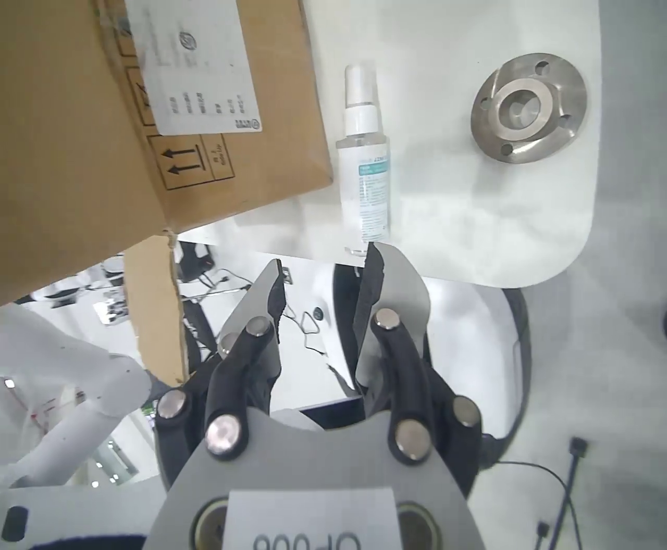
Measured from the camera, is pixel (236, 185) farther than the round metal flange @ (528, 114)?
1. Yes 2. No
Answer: 1.
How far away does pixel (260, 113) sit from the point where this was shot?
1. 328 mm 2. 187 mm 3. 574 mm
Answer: 2.
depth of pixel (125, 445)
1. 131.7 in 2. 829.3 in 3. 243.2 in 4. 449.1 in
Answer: 1.
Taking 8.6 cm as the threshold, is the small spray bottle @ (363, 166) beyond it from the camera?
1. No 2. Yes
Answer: 2.
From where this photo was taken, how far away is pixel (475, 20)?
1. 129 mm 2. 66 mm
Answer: 1.
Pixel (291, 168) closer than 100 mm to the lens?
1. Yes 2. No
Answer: 2.
